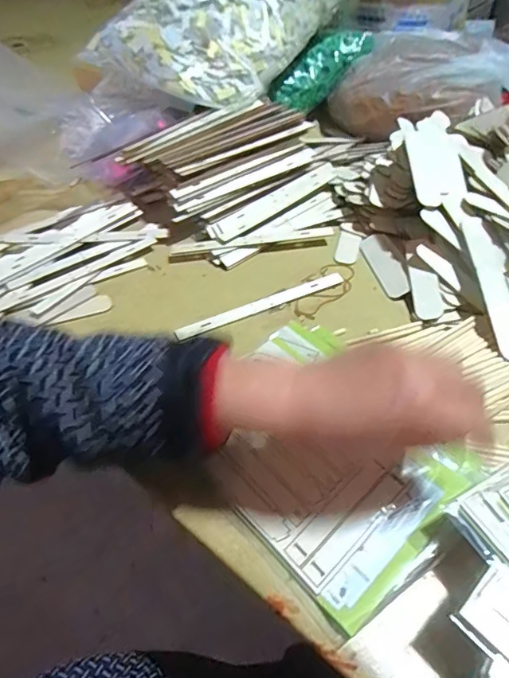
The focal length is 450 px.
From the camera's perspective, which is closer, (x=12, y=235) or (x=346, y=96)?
(x=12, y=235)

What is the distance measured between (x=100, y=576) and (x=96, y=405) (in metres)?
0.849

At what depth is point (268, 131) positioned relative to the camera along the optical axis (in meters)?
0.582

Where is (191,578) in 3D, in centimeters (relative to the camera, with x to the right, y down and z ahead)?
(-12.7, 48.4, 93.8)

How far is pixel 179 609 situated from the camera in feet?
2.980

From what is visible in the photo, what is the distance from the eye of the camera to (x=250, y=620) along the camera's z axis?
0.858 metres

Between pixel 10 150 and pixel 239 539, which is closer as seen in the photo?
pixel 239 539

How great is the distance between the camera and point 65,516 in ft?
3.334

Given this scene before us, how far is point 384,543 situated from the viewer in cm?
32.8

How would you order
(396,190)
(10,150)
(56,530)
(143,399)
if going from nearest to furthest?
(143,399) < (396,190) < (10,150) < (56,530)

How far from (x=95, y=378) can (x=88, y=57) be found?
1.845 ft

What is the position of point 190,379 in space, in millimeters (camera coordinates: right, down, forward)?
(-40, 25, 286)

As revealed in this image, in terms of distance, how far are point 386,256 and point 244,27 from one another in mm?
374

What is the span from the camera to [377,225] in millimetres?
557

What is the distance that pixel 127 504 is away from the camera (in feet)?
3.344

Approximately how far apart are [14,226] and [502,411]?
1.976ft

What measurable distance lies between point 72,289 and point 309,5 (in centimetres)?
52.7

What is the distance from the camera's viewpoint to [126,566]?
0.975 meters

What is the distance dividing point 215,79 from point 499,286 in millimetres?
440

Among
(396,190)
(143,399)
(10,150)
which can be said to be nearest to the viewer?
(143,399)

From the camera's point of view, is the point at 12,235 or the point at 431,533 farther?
the point at 12,235

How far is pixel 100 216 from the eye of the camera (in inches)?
22.79

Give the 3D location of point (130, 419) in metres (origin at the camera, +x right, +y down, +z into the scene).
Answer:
(-0.078, 0.050, 0.288)
